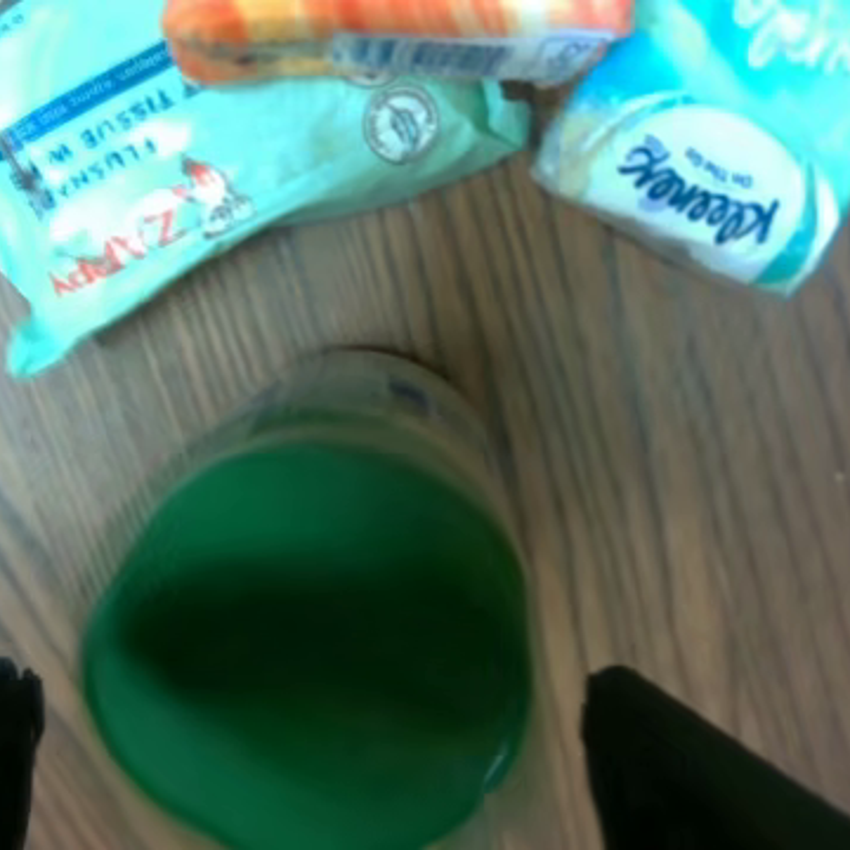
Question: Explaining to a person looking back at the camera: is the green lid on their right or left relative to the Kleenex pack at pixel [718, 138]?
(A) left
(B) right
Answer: B

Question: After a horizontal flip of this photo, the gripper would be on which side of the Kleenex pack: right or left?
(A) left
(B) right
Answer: B

